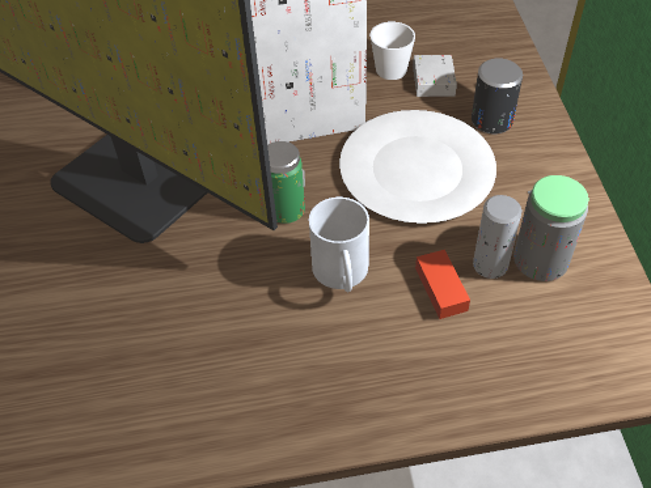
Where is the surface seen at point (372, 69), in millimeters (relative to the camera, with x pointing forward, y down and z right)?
(1491, -322, 88)

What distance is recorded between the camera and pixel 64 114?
56.39 inches

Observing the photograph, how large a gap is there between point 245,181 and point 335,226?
0.586 ft

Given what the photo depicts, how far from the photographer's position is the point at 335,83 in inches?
51.26

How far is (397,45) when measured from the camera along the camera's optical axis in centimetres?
148.0

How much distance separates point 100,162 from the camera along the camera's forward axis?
1.343 metres

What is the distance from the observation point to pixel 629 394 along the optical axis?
41.59 inches

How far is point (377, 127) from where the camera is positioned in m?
1.377

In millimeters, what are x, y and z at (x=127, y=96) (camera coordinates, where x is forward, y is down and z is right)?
(1129, -202, -268)

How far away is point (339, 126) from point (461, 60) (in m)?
0.300

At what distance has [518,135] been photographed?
4.510 feet

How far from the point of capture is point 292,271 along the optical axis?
1.205 metres

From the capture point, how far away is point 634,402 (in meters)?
1.049

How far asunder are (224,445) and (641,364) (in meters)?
0.576

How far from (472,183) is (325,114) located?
270 mm

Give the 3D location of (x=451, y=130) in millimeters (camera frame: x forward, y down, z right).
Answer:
(1370, -195, 215)
